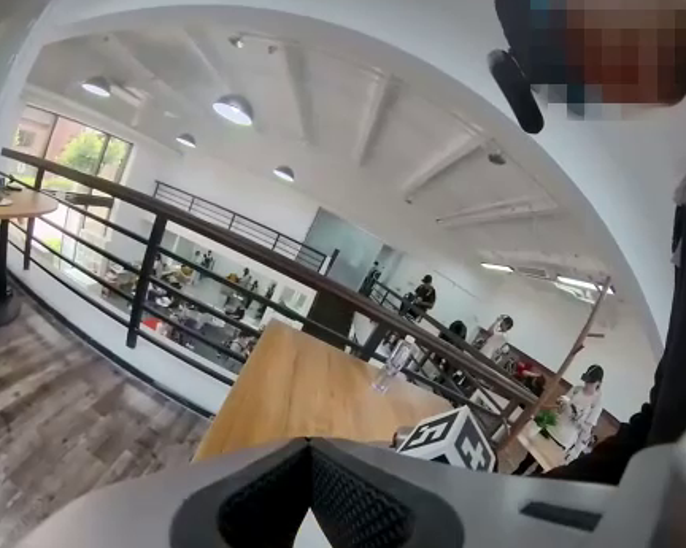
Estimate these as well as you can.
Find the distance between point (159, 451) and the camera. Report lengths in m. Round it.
0.69m
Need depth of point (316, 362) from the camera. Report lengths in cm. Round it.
78cm
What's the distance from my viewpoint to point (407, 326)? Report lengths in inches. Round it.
46in
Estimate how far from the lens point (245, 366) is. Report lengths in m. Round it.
0.55m
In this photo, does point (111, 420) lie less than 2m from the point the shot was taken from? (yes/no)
yes
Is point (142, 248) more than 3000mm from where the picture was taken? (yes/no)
yes
